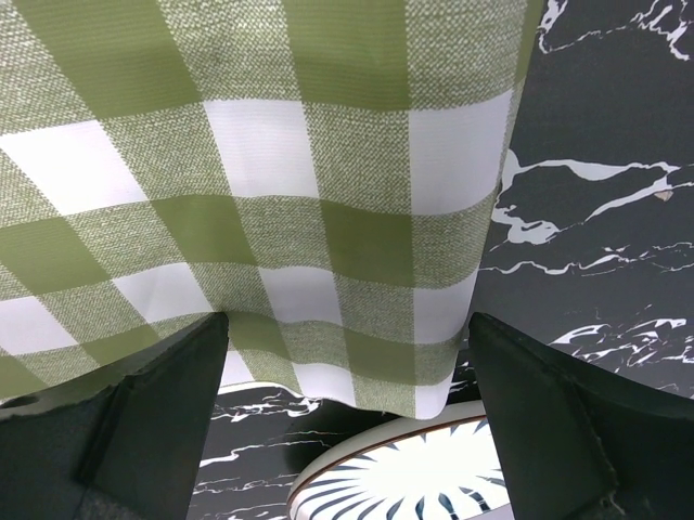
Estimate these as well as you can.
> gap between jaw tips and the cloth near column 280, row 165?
Approximately 6.5cm.
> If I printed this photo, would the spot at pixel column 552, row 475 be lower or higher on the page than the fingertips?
Lower.
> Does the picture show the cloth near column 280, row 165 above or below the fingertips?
Above.
